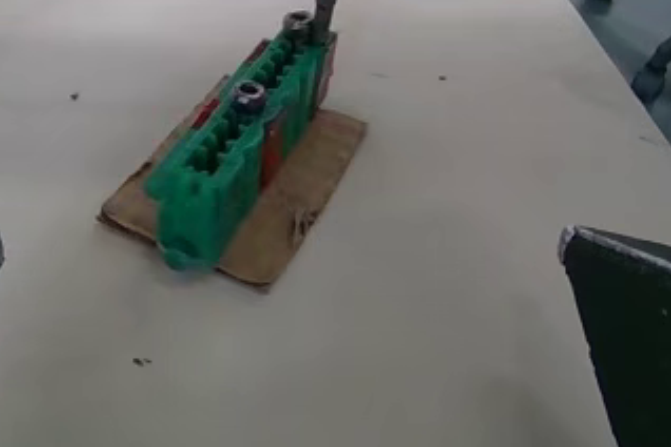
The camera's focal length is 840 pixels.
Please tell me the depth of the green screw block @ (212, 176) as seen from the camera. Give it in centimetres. The depth is 11 cm.
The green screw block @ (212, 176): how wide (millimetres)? That'd be about 14 mm.
